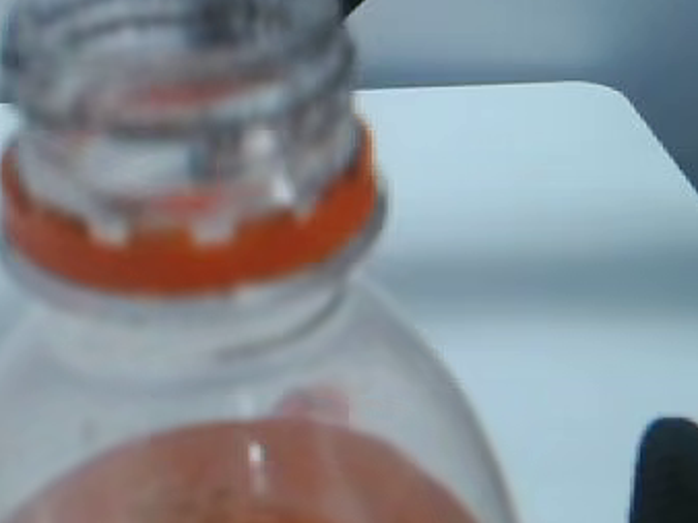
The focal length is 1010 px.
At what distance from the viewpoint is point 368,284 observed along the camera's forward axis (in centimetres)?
44.3

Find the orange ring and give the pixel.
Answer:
(180,242)

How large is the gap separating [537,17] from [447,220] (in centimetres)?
19.5

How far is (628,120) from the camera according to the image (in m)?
0.598

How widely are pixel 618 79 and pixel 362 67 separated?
0.530 feet

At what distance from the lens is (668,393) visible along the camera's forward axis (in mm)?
390

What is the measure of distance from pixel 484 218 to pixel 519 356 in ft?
0.360

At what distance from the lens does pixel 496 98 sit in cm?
62.6

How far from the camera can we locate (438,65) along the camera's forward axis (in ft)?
2.104

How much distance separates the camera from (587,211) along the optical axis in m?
0.508

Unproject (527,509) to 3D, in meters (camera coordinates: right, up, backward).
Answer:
(0.057, -0.079, -0.339)

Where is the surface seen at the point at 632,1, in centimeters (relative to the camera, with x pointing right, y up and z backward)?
(17.2, 15.9, -62.4)

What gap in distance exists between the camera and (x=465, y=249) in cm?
47.7

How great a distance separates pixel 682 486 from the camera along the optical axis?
108 millimetres
